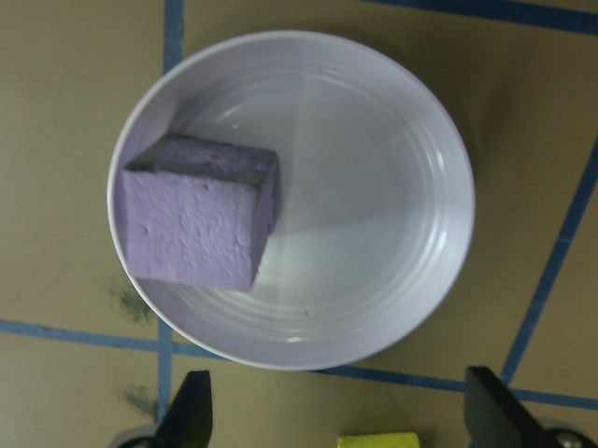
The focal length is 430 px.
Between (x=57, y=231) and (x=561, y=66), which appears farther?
(x=57, y=231)

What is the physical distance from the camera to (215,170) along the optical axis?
19.9cm

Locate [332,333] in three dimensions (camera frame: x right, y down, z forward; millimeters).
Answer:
(18, 72, 279)

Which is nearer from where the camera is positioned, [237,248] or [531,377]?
[237,248]

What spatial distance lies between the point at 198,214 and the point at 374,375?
0.186 m

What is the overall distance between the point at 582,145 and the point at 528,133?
3.2cm

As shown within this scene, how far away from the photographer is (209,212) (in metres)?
0.193

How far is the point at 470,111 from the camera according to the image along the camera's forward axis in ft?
0.771

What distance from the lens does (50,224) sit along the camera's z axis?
0.270m

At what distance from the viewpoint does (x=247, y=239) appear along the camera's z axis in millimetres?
198

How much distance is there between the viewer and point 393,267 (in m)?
0.266

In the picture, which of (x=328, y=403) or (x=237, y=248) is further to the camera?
(x=328, y=403)

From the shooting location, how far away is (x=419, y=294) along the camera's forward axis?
0.847 feet

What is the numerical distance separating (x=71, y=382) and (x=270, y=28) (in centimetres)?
28.5

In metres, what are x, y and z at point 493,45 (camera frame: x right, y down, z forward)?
(0.098, -0.091, 0.222)

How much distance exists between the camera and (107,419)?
0.332m

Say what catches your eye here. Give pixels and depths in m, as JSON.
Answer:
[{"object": "plate", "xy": [374, 204], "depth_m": 0.254}, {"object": "purple block", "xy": [195, 219], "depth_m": 0.195}]

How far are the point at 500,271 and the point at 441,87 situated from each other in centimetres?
12.1
